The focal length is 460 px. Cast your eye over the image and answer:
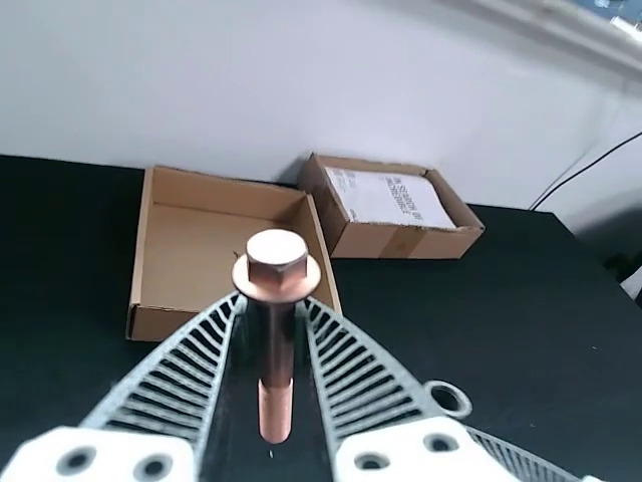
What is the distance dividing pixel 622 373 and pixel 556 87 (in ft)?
1.296

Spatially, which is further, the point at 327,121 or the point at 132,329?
the point at 327,121

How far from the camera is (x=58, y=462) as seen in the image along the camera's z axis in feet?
0.223

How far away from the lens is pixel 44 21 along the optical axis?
16.10 inches

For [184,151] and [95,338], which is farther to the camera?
[184,151]

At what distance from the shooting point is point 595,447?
470mm

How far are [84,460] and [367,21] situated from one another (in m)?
0.517

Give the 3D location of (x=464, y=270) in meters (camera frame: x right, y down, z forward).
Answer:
(0.209, 0.048, 0.621)

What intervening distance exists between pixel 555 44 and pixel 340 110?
0.294 m

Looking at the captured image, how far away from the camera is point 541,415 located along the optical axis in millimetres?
477

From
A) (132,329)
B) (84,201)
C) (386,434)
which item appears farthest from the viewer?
(84,201)

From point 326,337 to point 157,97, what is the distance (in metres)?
0.458

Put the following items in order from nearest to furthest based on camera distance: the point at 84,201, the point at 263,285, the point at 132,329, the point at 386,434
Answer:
the point at 386,434 → the point at 263,285 → the point at 132,329 → the point at 84,201

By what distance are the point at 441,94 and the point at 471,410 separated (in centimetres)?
39.1

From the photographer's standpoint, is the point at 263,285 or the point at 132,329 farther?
the point at 132,329

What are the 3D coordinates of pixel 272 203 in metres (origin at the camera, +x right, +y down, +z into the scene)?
(-0.046, -0.038, 0.534)

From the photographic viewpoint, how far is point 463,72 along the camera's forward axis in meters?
0.590

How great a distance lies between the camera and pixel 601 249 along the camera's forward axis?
3.355ft

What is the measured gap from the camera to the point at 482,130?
0.675 metres

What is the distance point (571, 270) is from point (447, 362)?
0.381 metres

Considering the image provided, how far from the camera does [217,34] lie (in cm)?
46.4

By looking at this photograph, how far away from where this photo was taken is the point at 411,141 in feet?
2.128

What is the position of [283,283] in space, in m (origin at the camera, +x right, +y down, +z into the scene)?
(-0.007, 0.011, 0.108)
